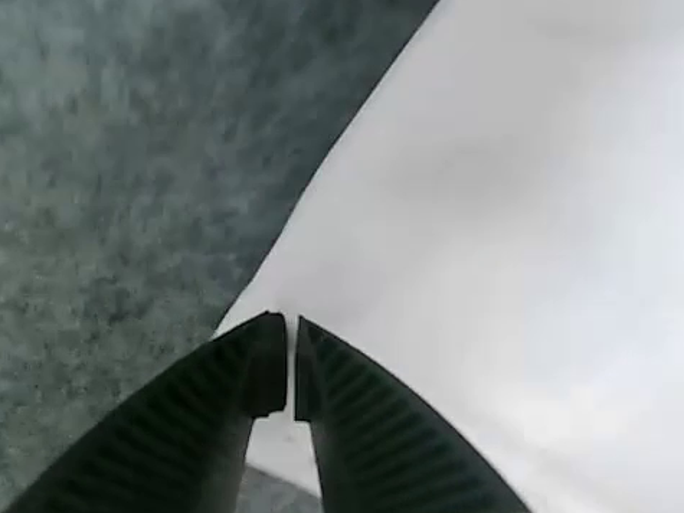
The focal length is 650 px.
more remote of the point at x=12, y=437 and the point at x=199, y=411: The point at x=12, y=437.
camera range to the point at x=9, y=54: 14cm.
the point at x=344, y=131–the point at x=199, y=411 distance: 8cm.
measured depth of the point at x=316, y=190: 15cm.
